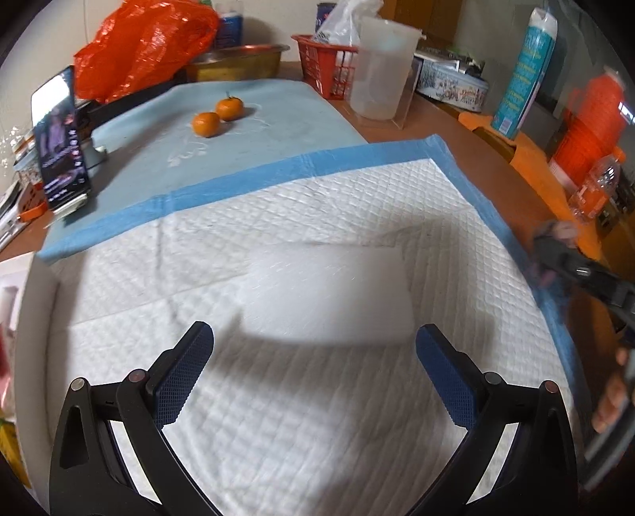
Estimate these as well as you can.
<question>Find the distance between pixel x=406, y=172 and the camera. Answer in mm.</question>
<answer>220</answer>
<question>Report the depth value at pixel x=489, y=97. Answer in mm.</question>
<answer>398</answer>
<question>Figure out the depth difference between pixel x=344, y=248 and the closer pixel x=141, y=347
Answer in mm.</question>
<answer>48</answer>
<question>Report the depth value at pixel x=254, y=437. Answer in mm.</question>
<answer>97</answer>
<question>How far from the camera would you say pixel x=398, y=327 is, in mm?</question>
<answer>135</answer>
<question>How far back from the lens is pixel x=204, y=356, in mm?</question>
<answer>96</answer>
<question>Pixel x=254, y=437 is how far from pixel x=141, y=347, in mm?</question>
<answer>85</answer>
